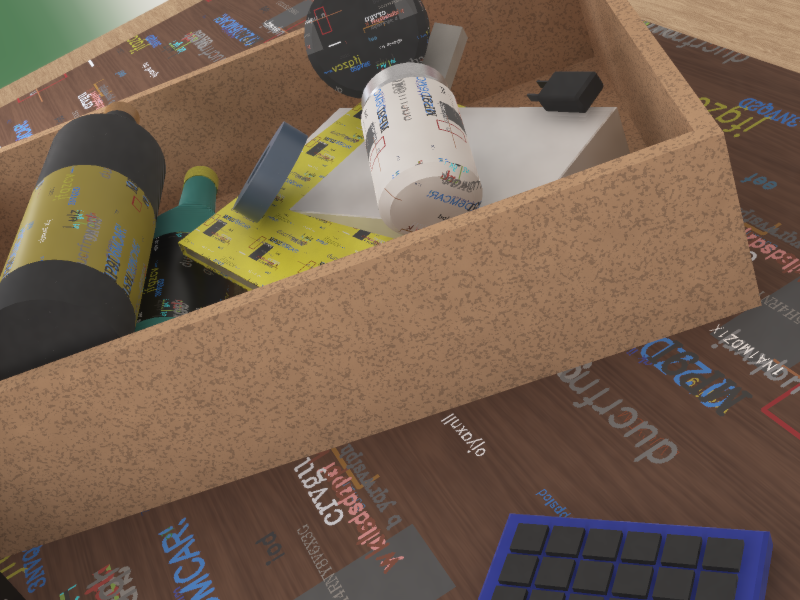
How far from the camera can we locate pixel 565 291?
1.998 ft

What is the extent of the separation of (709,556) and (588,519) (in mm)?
66

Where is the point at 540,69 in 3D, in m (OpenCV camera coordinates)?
(0.125, -0.204, 0.946)

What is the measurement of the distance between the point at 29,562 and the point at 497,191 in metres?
0.38

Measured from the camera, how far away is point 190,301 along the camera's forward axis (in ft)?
2.40

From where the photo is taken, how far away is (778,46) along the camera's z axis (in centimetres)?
267.9

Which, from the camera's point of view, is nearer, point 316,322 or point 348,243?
point 316,322

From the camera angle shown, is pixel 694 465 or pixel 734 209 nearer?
pixel 694 465

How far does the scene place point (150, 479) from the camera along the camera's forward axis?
0.67 m

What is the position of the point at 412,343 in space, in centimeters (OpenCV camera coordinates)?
(0.7, 2.5, 62.3)

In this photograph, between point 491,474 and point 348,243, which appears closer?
point 491,474

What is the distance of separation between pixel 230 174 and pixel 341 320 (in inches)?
16.29

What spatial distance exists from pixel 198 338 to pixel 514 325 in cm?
18.2

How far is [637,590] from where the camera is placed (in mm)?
484

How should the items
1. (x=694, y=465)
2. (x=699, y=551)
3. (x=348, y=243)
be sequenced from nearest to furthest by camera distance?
(x=699, y=551)
(x=694, y=465)
(x=348, y=243)

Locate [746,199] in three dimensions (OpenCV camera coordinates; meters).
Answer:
(0.230, -0.067, 0.708)

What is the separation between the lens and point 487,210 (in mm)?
583

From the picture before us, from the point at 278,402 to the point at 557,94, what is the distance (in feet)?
0.91

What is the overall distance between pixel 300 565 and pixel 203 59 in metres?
0.88

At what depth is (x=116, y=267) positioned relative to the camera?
0.67 metres

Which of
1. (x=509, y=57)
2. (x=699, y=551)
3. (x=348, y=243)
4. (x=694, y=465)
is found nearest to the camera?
(x=699, y=551)

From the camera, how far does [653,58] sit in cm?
64.9

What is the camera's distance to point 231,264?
734 millimetres
